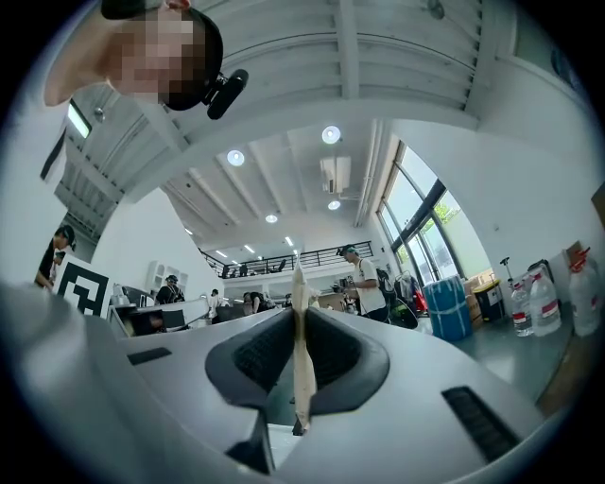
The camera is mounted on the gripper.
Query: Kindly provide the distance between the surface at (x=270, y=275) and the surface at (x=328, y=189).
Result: 4.55 meters
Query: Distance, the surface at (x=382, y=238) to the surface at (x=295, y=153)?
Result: 4.41 meters
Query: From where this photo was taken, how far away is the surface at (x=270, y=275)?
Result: 6.53 meters
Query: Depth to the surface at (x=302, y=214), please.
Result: 7.33 meters
